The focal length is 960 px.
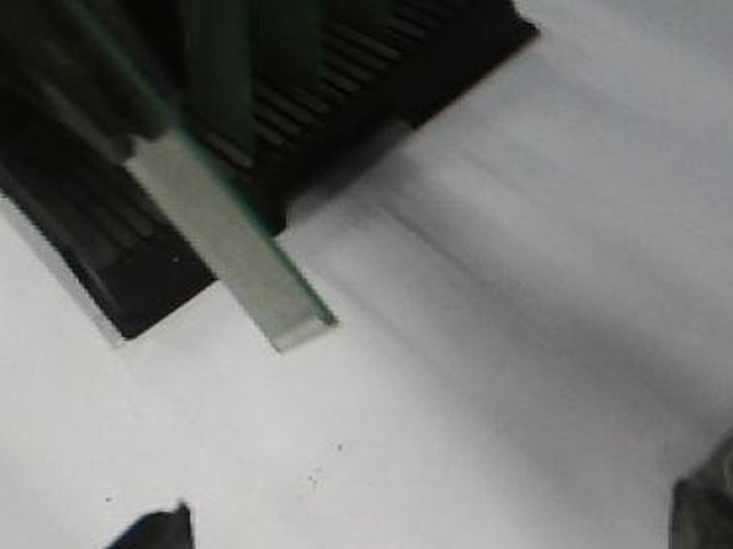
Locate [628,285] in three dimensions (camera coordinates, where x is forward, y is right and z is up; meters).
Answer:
(0.412, 0.113, -0.005)

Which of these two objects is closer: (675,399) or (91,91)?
(91,91)

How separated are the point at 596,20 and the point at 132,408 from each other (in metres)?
0.316

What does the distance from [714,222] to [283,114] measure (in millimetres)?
210

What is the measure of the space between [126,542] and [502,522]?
0.893 ft

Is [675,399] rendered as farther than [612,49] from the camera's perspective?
No

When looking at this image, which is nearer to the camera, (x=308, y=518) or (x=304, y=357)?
(x=308, y=518)

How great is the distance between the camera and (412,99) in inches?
19.51

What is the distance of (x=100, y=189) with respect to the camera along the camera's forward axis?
1.565 feet

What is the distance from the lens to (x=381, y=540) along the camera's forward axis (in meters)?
0.363

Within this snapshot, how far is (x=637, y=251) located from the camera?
42.2 cm

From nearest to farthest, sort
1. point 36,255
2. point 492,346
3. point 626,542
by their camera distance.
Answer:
1. point 626,542
2. point 492,346
3. point 36,255

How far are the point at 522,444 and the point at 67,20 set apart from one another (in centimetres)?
25.2

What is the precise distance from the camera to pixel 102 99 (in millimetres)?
182

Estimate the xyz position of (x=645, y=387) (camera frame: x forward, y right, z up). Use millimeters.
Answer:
(379, 111, -45)

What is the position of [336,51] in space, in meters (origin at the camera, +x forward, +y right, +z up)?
(0.499, -0.015, 0.113)

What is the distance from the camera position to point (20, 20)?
177 mm

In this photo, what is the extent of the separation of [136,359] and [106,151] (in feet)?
0.880

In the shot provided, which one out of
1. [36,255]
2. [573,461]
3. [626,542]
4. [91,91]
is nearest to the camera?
[91,91]

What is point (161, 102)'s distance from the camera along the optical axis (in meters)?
0.185

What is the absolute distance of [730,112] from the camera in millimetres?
462

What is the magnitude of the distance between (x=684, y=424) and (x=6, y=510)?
0.277 meters

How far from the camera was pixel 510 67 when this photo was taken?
1.692 ft
